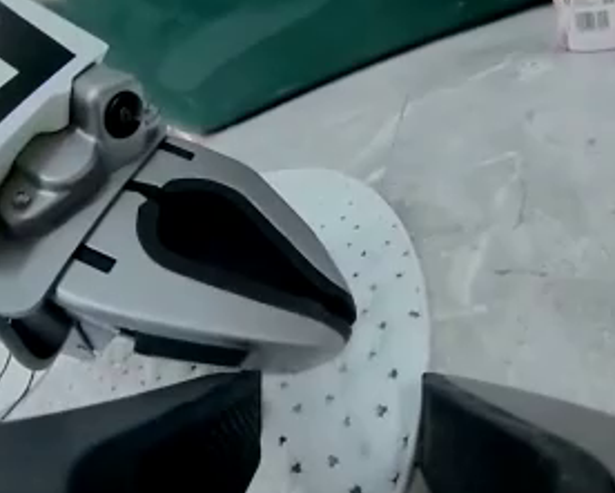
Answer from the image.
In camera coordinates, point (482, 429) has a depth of 6.3 centimetres.
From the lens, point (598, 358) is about 8.0 centimetres away.
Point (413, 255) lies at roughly 14.7 centimetres from the camera.
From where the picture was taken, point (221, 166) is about 14.6 centimetres away.
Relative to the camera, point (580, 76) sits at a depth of 17.6 centimetres.
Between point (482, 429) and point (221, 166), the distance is 13.6 centimetres.
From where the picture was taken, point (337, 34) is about 40.1 centimetres away.
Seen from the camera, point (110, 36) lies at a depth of 42.9 centimetres.
